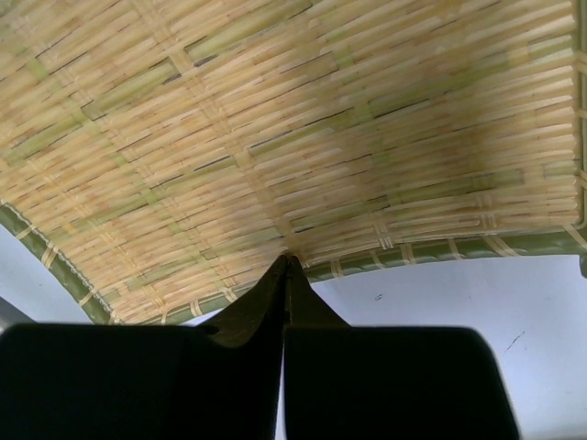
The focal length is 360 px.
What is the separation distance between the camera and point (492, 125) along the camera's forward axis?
11.0 centimetres

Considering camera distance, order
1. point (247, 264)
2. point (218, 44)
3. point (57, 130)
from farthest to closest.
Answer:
point (247, 264)
point (57, 130)
point (218, 44)

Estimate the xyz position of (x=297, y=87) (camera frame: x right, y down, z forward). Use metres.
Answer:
(-0.001, -0.040, 0.111)

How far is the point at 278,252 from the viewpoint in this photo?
15.0 centimetres

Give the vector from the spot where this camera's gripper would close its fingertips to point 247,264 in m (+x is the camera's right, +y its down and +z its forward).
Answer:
(-0.018, 0.001, 0.006)

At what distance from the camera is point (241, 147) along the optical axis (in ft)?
0.41

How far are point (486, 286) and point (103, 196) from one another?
0.16 m

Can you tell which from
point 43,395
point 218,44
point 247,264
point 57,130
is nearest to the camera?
point 43,395

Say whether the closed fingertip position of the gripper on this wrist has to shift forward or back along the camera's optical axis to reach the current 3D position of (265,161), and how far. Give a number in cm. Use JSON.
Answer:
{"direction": "back", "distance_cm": 2.2}

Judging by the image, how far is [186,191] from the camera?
0.450 feet

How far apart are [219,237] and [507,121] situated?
111 mm

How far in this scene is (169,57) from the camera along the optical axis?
0.11m

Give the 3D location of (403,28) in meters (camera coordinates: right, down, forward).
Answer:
(0.028, -0.052, 0.098)

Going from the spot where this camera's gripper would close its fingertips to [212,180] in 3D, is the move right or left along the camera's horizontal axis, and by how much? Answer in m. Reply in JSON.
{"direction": "left", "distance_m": 0.027}

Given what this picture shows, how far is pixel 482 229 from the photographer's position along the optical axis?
13.1 centimetres

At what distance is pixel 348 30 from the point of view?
0.10m

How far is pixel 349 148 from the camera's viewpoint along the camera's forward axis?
4.75 inches

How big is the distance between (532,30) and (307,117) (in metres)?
0.07

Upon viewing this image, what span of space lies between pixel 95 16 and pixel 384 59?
85 millimetres

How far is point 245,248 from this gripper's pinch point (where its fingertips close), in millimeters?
19

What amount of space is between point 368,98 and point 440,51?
2.3cm

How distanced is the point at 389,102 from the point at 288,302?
0.220 feet

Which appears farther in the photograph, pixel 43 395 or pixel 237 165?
pixel 237 165

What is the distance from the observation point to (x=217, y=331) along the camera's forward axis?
0.07 meters

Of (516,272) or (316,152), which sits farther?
(516,272)

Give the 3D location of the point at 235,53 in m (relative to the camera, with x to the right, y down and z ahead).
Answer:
(-0.020, -0.049, 0.107)

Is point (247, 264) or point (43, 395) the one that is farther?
point (247, 264)
